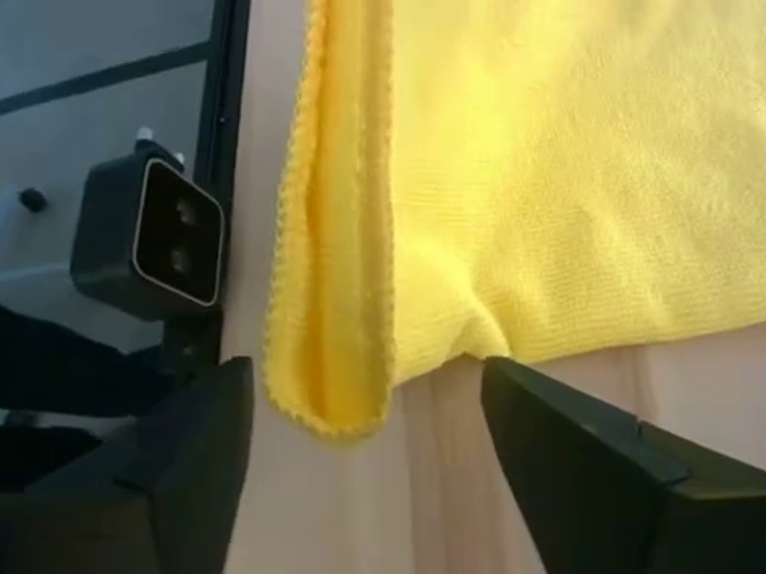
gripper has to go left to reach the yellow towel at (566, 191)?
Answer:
nope
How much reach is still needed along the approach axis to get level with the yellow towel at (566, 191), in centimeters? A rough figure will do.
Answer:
Roughly 8 centimeters ahead of the tips.
